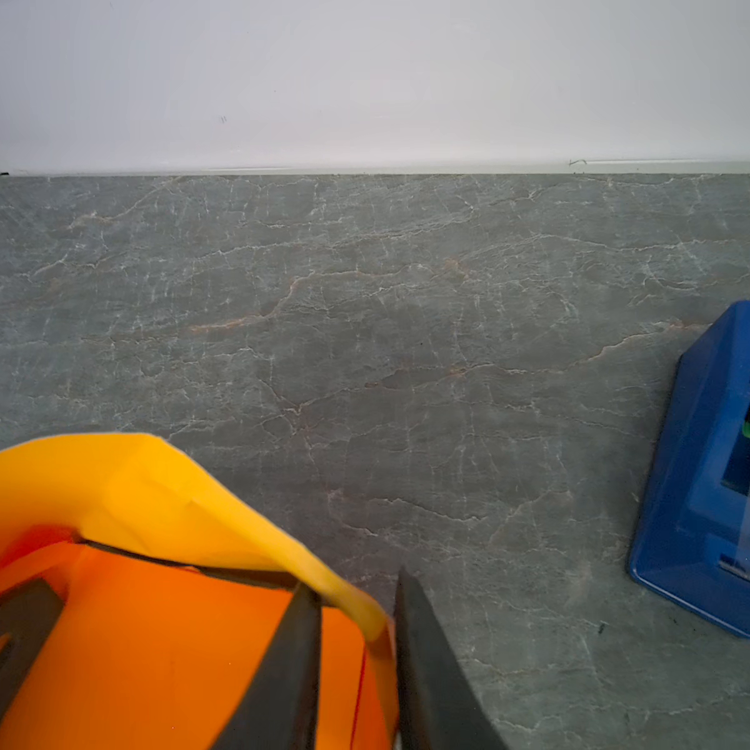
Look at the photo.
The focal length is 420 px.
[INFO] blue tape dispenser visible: yes
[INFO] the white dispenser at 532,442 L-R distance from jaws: can't see any white dispenser
